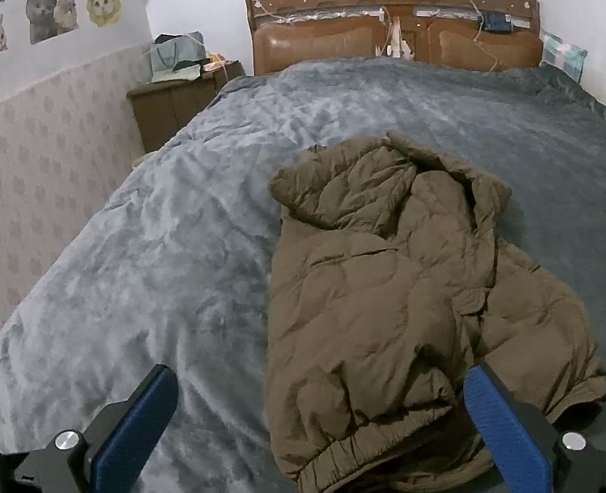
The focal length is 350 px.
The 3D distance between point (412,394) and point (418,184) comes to 48.4 cm.
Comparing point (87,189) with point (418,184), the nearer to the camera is point (418,184).
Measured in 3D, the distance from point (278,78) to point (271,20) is 62.6 cm.
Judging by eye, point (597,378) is 24.8 cm from the camera.
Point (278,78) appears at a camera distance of 157.8 cm.
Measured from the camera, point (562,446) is 5.5 cm away.
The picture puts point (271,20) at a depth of 183.1 cm.
